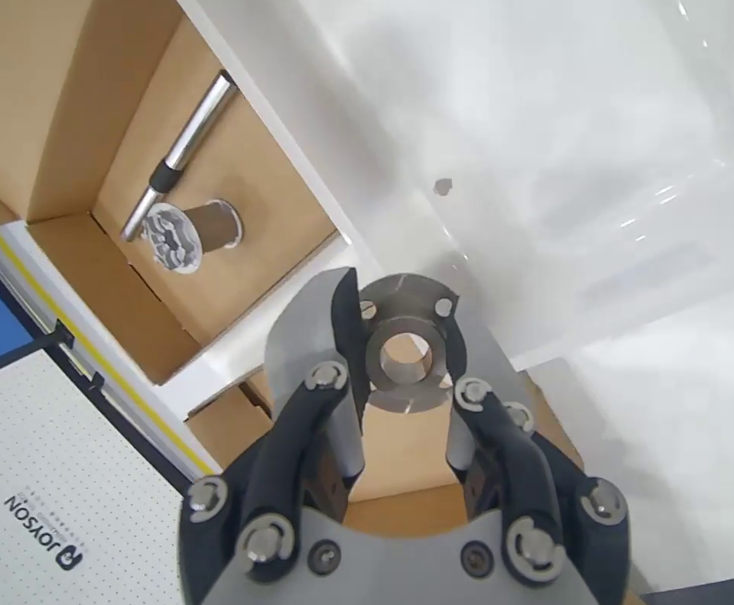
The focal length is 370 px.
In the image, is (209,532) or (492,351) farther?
(492,351)

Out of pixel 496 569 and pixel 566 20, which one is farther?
pixel 566 20

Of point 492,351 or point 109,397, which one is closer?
point 492,351

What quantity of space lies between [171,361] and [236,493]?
1.234ft

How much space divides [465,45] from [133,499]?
6.504 feet

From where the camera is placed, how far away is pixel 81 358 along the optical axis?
1.689 metres

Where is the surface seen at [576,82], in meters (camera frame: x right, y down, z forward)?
(0.114, -0.120, 0.190)

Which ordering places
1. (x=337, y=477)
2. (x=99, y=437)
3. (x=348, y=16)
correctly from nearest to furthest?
(x=337, y=477), (x=348, y=16), (x=99, y=437)

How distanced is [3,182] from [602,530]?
51.6cm

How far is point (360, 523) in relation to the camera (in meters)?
0.355

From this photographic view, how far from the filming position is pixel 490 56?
0.661 feet

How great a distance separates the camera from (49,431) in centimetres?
152.7

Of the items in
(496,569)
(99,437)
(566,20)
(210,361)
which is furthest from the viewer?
(99,437)

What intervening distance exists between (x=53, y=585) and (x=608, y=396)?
196.0cm

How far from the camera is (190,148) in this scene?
29.9 centimetres

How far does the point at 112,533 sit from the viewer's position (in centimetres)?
145.7

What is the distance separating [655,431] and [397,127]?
0.286 metres

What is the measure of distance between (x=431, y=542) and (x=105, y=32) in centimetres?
38.1

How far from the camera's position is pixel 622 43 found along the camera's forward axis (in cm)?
17.5

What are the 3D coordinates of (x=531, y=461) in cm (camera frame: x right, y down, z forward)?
(3.4, 3.3, 7.2)

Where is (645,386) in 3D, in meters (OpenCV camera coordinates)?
(0.195, 0.059, 0.242)

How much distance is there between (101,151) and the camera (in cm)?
35.2

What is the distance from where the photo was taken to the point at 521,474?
0.070 metres
